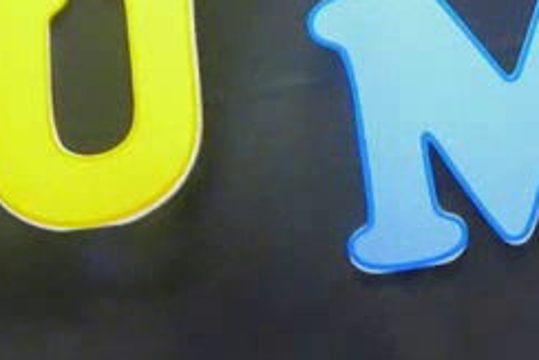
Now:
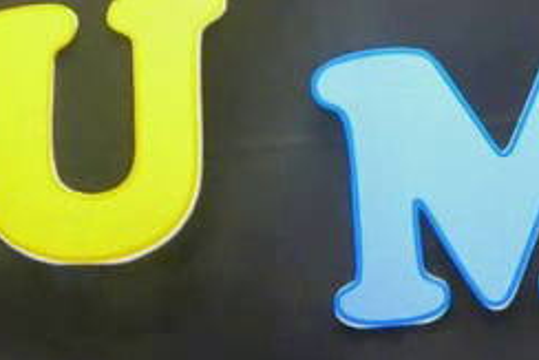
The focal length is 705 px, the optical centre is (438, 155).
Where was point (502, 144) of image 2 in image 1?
[508, 69]
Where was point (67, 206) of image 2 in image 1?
[70, 170]
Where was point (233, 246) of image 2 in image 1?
[239, 197]
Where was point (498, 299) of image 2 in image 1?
[517, 232]
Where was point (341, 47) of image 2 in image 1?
out of view
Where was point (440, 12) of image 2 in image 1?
out of view
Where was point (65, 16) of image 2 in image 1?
out of view
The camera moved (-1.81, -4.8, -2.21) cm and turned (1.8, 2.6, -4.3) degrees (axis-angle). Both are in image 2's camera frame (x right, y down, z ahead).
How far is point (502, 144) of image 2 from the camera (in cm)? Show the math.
In image 1: (508, 69)
Lens distortion: too large to triangulate
Depth ≈ 61.5 cm
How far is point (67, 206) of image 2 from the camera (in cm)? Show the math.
In image 1: (70, 170)
Lens distortion: too large to triangulate
Depth ≈ 61.8 cm
